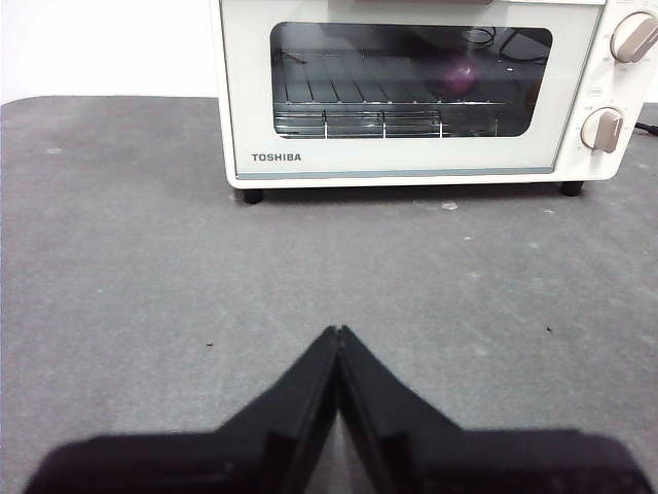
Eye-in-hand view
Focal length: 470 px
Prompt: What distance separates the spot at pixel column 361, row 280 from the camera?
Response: Roughly 35 cm from the viewpoint.

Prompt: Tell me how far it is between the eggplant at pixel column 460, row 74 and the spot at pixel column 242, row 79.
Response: Somewhere around 17 cm.

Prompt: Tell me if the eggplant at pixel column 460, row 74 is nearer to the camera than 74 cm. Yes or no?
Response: yes

